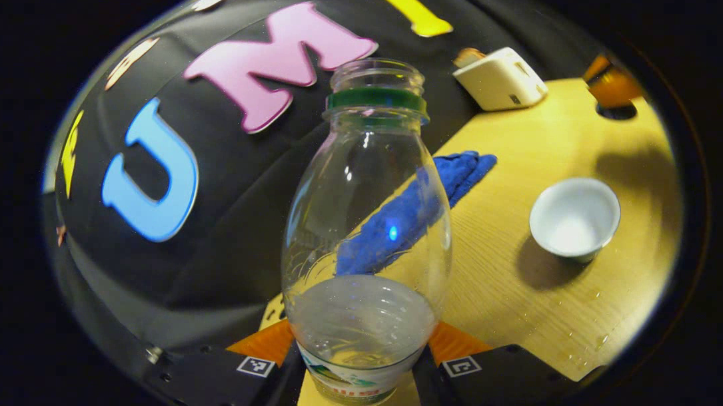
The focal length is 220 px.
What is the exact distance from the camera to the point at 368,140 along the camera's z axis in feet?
0.214

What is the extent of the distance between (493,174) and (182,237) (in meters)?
0.700

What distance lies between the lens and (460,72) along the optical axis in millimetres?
412

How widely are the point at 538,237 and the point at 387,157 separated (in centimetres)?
12.9

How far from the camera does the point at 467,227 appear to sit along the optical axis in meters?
0.258

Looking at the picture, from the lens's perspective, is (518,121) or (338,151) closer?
(338,151)

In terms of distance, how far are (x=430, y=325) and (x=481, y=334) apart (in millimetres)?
125

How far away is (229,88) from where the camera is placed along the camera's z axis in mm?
317

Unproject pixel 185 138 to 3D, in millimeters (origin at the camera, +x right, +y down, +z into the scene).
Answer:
(-381, -170, 327)

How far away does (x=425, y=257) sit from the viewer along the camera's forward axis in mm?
64

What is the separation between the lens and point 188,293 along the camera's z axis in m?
0.440

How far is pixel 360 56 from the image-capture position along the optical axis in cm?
36.1

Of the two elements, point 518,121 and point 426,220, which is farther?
point 518,121

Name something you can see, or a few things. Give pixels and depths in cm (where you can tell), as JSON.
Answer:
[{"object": "wooden table", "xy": [514, 291], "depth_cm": 14.2}, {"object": "white teacup", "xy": [574, 217]}]

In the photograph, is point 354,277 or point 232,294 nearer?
point 354,277

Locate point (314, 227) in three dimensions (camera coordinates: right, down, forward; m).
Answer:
(-0.014, 0.009, 0.064)

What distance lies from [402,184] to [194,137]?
0.486 meters

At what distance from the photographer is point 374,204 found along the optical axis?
61mm
